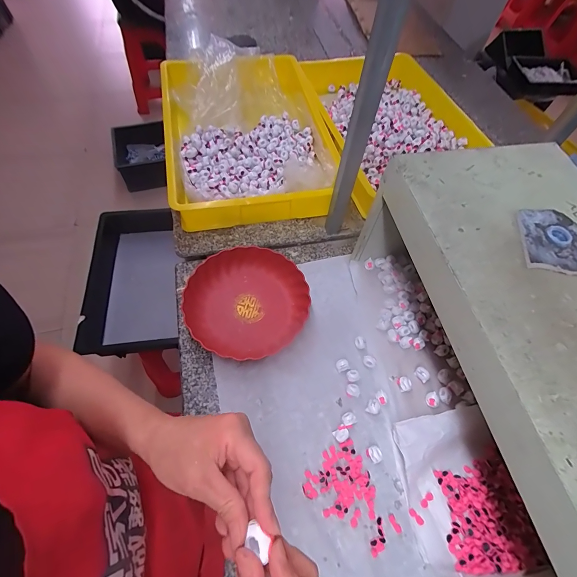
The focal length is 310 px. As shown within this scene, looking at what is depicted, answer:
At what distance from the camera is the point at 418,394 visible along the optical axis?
563 mm

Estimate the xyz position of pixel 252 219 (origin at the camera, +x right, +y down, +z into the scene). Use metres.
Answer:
(-0.087, -0.167, 0.745)

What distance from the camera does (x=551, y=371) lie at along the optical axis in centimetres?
30.9

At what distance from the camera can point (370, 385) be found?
1.879 feet

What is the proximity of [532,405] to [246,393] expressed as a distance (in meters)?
0.42

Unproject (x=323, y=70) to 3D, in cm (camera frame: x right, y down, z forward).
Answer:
(11.7, -72.5, 101.8)

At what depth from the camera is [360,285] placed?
26.35 inches

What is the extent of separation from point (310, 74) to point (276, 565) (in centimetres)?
120.5

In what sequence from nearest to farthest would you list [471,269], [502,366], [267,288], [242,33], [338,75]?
[502,366] → [471,269] → [267,288] → [338,75] → [242,33]

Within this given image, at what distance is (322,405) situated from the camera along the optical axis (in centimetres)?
55.5

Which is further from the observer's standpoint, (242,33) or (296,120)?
(242,33)

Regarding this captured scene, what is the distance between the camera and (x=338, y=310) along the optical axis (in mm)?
647

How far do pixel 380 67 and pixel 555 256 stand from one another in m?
0.34

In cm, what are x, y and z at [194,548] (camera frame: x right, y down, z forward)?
(-10.2, 28.3, 33.3)

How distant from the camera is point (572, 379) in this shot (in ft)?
1.00

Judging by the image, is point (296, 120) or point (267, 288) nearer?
point (267, 288)

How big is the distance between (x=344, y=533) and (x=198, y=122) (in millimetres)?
1036

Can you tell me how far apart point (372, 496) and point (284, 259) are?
1.496 ft

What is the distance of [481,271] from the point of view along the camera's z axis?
0.37 metres

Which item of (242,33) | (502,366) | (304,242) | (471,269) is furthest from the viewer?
(242,33)

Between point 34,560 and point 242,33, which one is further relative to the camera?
point 242,33

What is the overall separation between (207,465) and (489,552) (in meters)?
0.48

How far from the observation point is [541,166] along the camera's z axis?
47.6 centimetres
